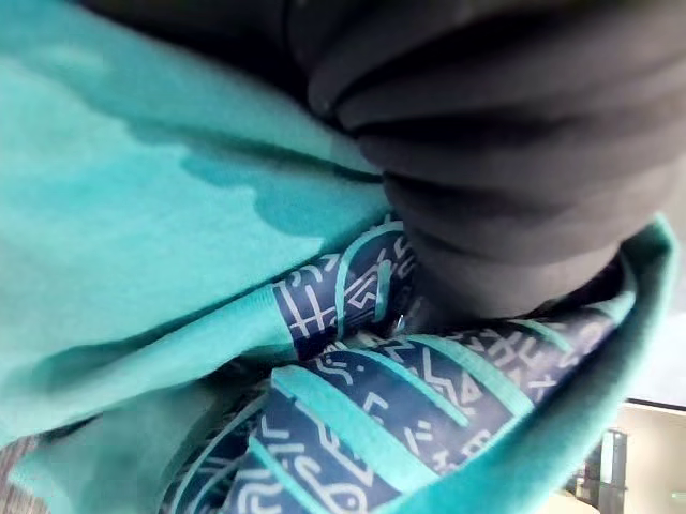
The distance between the lens and the teal cloth at (x=161, y=213) is 87 mm.
Measured from the camera, the spot at pixel (x=16, y=151) is 72 mm away.
The distance from the spot at pixel (x=16, y=151) to the teal cloth at (x=161, y=213) is 31 mm.
As far as I can tell, the spot at pixel (x=368, y=441) is 70 mm from the camera.
As far as I can tell, the spot at pixel (x=120, y=190) is 85 mm from the camera.
As for the spot at pixel (x=78, y=407) and the spot at pixel (x=23, y=82), the farther away is the spot at pixel (x=78, y=407).
Seen from the camera, the spot at pixel (x=164, y=232) lies at a depth of 88 mm.
From the spot at pixel (x=120, y=190) to the spot at pixel (x=315, y=302) it is 59 mm.
